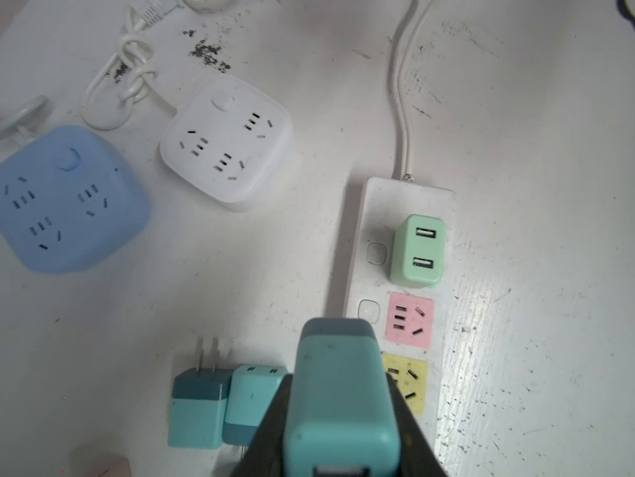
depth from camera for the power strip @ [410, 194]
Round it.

About 21 cm

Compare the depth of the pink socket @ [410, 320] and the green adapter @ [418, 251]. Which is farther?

The pink socket

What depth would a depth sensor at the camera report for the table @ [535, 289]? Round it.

About 22 cm

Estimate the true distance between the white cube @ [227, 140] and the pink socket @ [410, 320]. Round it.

About 20 cm

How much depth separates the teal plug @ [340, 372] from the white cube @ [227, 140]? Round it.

About 16 cm

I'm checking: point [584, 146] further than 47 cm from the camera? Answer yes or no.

No

